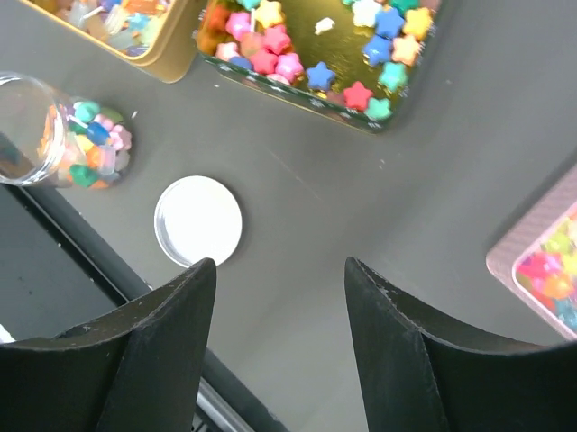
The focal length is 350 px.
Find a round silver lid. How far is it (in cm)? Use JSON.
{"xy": [198, 220], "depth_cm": 33.7}
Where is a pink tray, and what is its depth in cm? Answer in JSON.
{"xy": [545, 261], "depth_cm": 27.1}
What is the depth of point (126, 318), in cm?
8.5
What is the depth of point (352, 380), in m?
0.316
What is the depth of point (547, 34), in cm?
27.6
